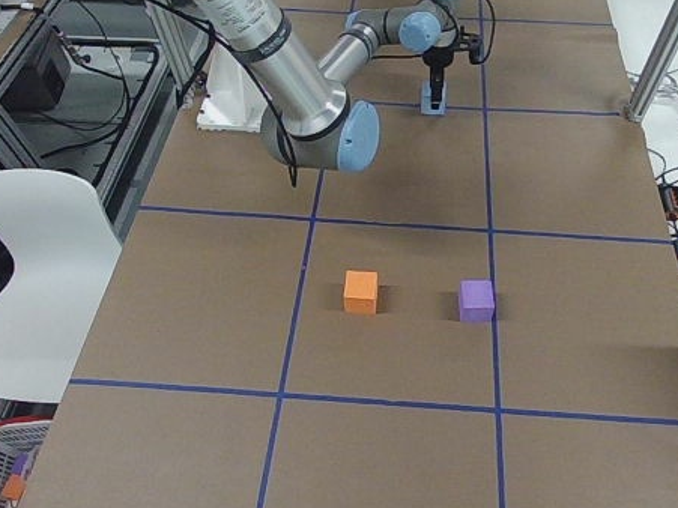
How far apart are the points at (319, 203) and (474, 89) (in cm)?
55.8
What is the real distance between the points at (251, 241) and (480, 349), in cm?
53.9
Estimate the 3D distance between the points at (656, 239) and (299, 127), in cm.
82.7
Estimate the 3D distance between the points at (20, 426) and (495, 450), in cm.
142.8
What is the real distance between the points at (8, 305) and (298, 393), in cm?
105.3
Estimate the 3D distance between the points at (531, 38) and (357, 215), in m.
0.823
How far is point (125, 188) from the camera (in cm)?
238.4
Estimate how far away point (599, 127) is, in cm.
141.9
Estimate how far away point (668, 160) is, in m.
1.493
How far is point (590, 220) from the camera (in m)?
1.252
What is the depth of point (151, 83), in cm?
258.2
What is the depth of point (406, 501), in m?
0.917
